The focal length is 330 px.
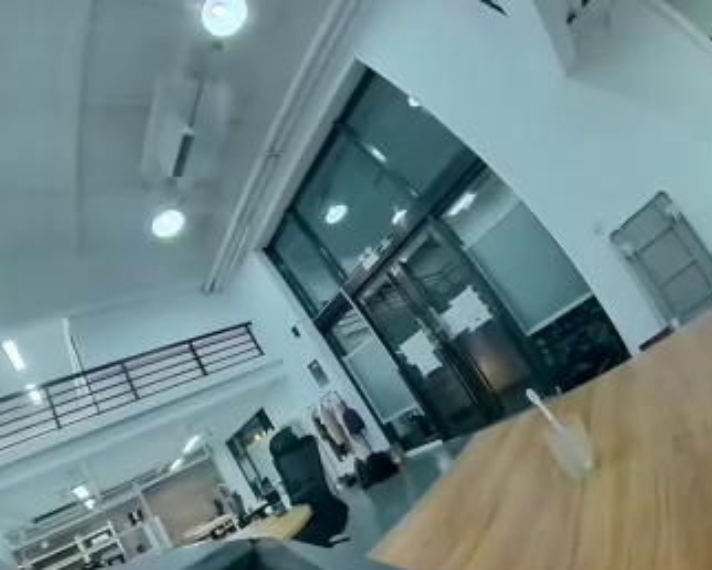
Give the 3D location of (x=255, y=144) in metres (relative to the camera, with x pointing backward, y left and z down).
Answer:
(-4.557, 1.290, -1.991)

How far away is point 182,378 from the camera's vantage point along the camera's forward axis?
14.451ft

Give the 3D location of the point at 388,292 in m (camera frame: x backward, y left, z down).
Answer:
(-4.396, -0.406, 0.093)

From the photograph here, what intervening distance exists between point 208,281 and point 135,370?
85.23 inches

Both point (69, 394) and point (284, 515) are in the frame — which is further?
point (69, 394)

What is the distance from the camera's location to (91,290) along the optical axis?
180.79 inches

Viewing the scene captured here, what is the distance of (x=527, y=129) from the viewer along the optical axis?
2.980 m

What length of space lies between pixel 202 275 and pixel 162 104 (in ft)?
10.962

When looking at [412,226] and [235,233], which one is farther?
[235,233]

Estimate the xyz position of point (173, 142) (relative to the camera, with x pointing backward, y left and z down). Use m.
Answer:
(-3.449, 1.925, -1.719)

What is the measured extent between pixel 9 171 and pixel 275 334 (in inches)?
178.00

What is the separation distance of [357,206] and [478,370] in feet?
8.331

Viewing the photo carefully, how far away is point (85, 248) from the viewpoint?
4.208 m

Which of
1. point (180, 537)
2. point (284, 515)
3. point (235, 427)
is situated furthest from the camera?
point (235, 427)

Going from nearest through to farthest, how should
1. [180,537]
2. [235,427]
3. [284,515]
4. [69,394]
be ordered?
[284,515] → [69,394] → [180,537] → [235,427]

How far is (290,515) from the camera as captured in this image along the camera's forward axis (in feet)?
4.449

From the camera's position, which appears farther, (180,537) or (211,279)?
(211,279)

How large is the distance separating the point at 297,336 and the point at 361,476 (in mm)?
2287

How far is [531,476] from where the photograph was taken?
587 mm

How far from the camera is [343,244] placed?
15.927 feet

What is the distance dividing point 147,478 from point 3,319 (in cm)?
370.7

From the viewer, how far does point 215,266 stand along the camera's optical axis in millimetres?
5506

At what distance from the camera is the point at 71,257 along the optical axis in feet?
13.498
